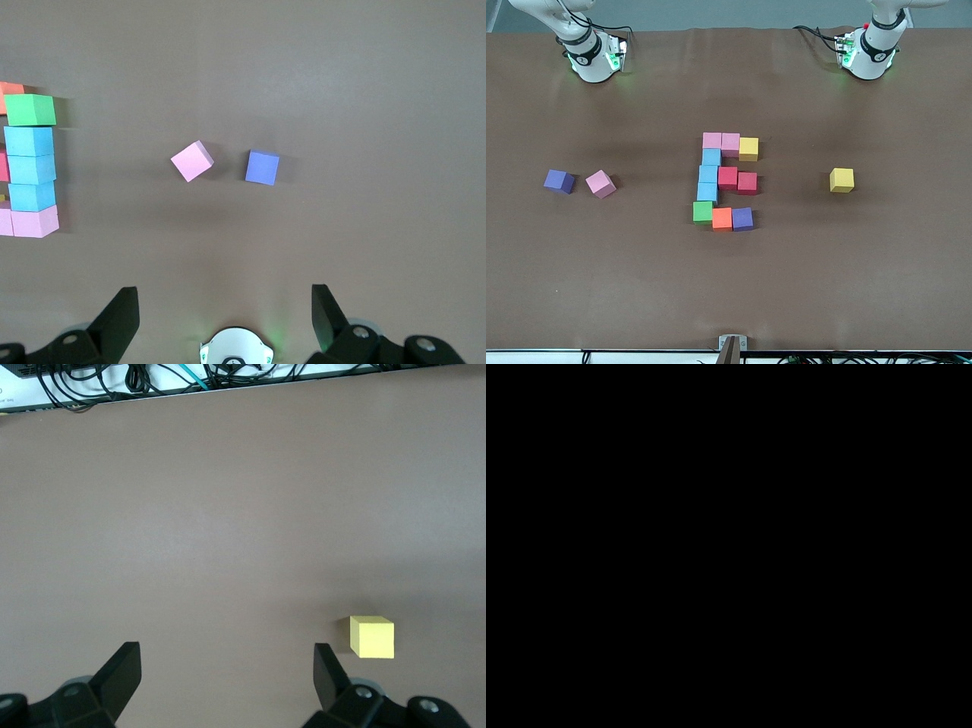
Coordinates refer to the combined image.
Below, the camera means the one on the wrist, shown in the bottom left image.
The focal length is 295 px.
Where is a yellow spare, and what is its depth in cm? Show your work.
Location: (372, 638)
Edges: (349, 637), (393, 637)
Span in pixels = 393 - 349 = 44 px
Physical span ≈ 7.8 cm
Depth = focal length * physical span / span in pixels = 295 * 7.8 / 44 = 52.3 cm
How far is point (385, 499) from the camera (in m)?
0.580
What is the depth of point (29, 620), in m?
0.640
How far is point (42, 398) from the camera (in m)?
0.640
